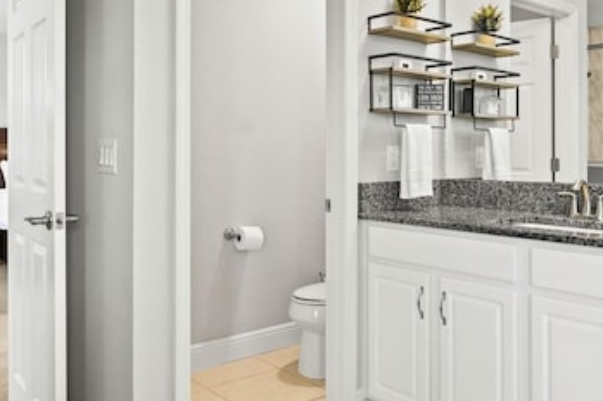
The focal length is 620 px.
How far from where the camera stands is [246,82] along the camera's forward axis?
3588 mm

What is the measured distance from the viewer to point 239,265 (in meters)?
3.62

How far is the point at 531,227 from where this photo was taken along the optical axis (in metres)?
2.22

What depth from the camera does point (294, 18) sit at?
3.79 m

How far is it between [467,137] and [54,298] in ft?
6.47

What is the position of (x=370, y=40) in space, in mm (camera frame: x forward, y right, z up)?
(2772, 317, 730)

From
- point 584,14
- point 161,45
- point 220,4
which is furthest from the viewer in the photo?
point 220,4

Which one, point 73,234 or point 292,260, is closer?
point 73,234

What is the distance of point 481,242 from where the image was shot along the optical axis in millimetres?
2248

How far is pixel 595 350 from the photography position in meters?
1.92

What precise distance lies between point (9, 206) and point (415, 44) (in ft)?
6.65

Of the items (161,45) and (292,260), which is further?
(292,260)

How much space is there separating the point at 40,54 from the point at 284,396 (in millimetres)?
1899

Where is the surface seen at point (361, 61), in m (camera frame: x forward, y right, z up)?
(2.74, 0.27, 0.63)

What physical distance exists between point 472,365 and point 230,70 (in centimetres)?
208

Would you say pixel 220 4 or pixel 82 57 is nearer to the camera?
pixel 82 57

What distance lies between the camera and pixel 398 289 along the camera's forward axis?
2597 millimetres

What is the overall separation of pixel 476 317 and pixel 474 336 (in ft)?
0.24

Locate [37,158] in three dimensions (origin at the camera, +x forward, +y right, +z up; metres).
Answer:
(2.39, -1.00, 0.16)

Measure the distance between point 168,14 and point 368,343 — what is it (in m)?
1.61

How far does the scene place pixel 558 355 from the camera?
202 cm

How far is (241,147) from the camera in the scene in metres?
3.59

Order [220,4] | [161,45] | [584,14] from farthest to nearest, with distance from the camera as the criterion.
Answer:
[220,4] > [584,14] > [161,45]
